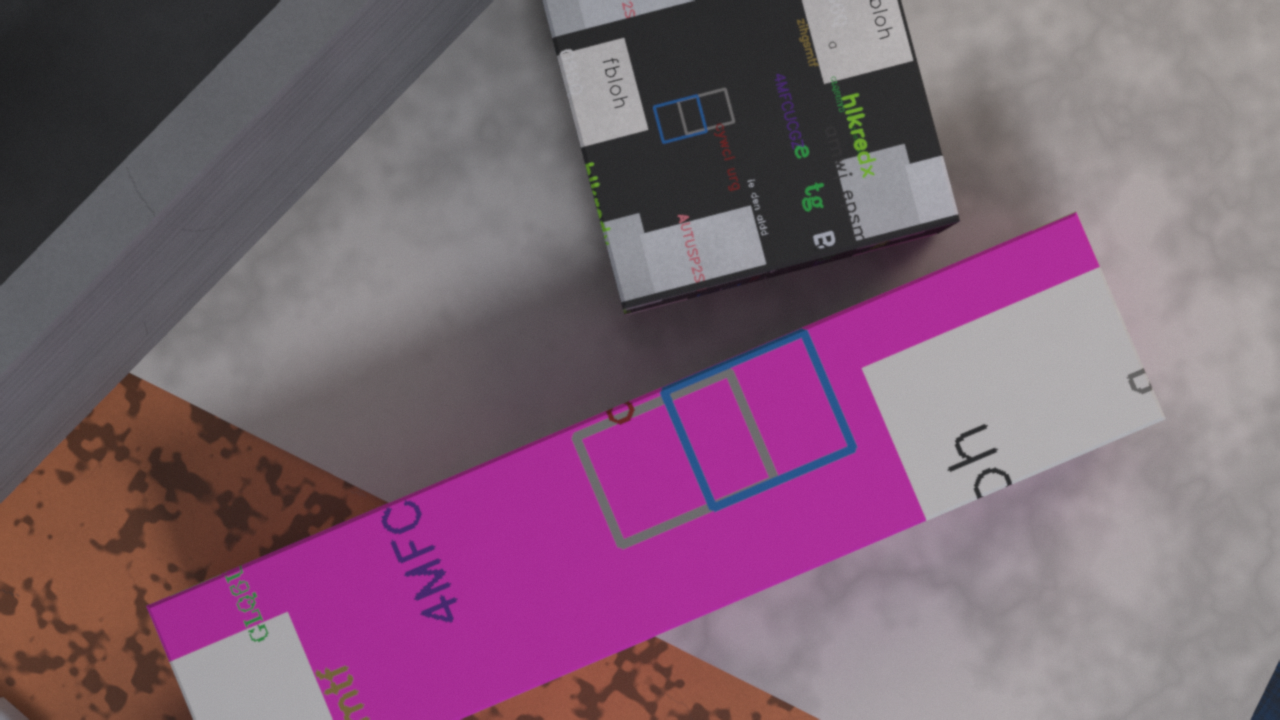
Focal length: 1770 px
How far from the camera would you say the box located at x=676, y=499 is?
Around 36.0 cm.

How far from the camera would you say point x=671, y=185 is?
Around 37.0 cm.

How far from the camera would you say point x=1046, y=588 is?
Around 39.6 cm.

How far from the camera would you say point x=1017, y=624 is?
Around 39.6 cm.

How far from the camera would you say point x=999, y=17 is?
Around 39.9 cm.

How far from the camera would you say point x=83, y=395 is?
Around 38.1 cm.

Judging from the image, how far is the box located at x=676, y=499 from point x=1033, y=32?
Looks like 13.6 cm.

